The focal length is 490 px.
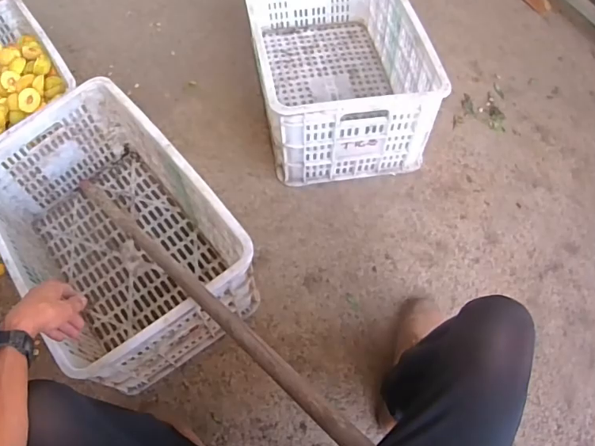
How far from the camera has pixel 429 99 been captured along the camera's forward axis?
3.018 feet

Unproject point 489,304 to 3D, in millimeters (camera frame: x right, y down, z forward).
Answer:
(198, 78, 461)

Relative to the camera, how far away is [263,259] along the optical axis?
1045mm

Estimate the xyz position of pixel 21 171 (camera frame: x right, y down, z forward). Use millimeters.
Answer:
(-580, -114, 912)

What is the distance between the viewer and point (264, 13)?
4.107ft

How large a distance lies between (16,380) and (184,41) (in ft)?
3.865

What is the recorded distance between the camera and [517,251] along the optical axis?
1.061 meters

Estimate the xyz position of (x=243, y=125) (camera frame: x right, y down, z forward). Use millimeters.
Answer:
(-133, -251, 1237)

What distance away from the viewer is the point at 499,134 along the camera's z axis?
47.11 inches

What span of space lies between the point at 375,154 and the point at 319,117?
0.663ft

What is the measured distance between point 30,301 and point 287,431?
0.564 metres

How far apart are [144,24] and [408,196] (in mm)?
941

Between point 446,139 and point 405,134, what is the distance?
9.17 inches

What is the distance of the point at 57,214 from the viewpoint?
1.052 metres

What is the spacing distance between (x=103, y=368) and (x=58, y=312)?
0.184 metres

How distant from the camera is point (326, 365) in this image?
0.939 metres

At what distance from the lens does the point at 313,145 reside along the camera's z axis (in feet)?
3.231

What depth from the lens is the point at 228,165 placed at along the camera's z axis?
45.46 inches
